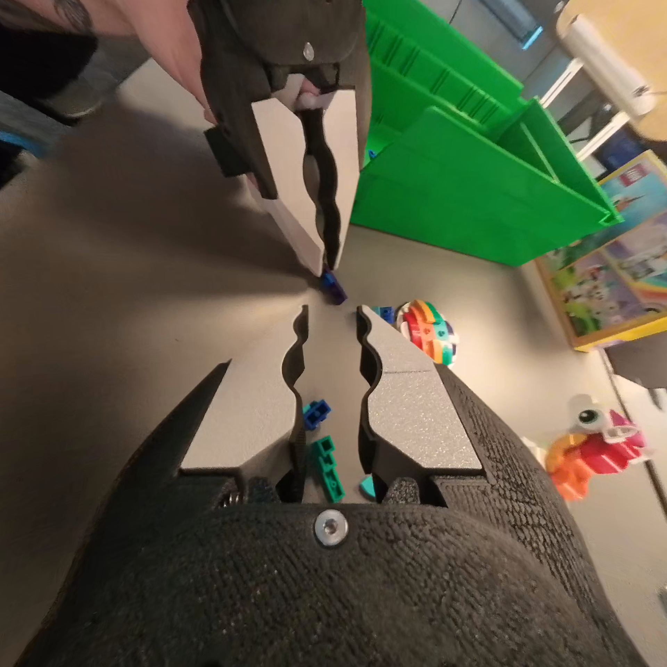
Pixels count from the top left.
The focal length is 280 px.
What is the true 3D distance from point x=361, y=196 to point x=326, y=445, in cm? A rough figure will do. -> 18
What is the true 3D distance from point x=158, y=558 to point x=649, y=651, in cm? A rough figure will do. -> 36
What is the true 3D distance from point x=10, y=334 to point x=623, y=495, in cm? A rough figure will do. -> 47
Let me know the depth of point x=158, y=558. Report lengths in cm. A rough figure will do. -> 5
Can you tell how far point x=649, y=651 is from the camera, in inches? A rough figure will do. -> 8
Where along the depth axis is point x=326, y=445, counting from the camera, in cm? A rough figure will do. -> 15
